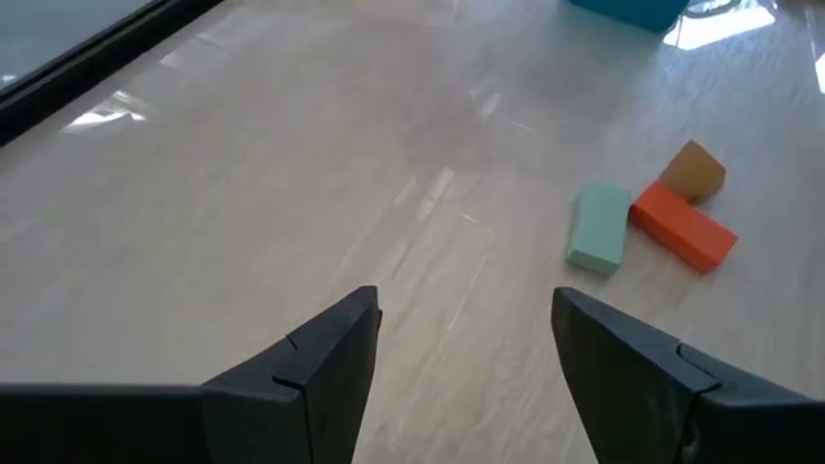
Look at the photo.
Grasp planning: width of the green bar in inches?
My estimate is 1.3 inches.
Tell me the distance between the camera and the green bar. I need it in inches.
Estimated at 10.0 inches.
